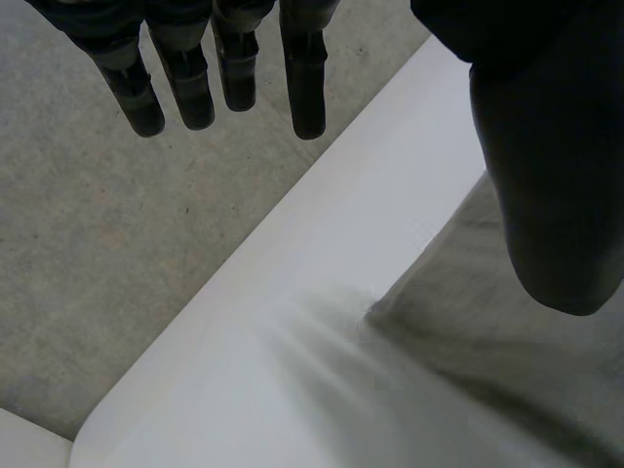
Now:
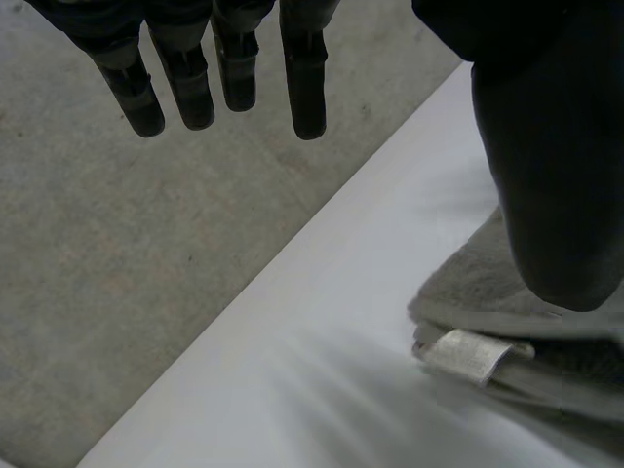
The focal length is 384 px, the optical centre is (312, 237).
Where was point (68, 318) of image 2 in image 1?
[66, 273]
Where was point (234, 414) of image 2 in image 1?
[241, 355]
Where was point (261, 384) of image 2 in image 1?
[268, 325]
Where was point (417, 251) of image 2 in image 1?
[424, 184]
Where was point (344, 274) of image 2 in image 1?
[347, 215]
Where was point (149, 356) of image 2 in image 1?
[152, 310]
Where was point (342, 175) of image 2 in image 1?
[340, 122]
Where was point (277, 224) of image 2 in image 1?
[275, 174]
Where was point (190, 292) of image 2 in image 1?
[189, 245]
